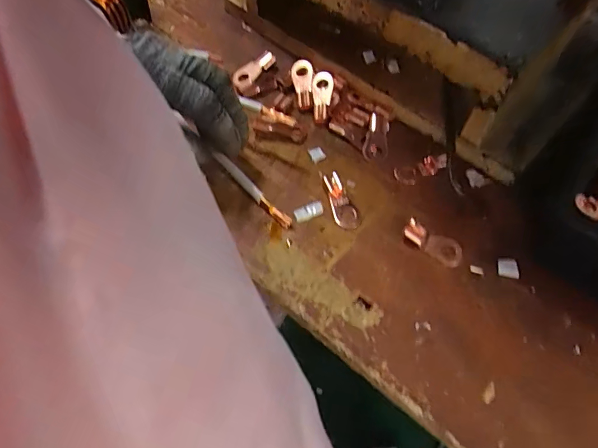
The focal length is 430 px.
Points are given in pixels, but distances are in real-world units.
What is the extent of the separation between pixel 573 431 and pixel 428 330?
0.089 m

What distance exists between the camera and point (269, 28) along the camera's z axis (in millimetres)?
401

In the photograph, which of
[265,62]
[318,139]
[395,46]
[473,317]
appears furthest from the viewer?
[265,62]

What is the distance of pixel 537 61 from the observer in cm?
32.6

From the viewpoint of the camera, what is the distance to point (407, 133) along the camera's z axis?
0.343 metres

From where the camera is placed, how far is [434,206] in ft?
1.010

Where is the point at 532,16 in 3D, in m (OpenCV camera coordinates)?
(0.160, -0.143, 0.303)

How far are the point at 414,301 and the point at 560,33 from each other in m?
0.215

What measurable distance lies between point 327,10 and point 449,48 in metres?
0.113

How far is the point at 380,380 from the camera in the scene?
252 millimetres

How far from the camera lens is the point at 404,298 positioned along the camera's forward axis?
0.271 m

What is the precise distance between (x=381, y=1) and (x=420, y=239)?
0.537 feet

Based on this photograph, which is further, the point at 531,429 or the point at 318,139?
the point at 318,139

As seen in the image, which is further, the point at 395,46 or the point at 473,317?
the point at 395,46

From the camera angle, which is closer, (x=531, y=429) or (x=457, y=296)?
(x=531, y=429)

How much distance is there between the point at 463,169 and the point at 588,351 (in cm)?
13.9

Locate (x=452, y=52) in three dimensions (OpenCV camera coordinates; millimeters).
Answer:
(99, -111, 282)

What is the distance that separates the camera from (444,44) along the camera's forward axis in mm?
281

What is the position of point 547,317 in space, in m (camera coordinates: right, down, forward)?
(0.152, 0.057, 0.270)

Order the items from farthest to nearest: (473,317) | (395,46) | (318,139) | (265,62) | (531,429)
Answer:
(265,62) > (318,139) > (395,46) > (473,317) > (531,429)

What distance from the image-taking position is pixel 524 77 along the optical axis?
0.333 m

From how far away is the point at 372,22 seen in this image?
306 mm

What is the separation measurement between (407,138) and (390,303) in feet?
0.459
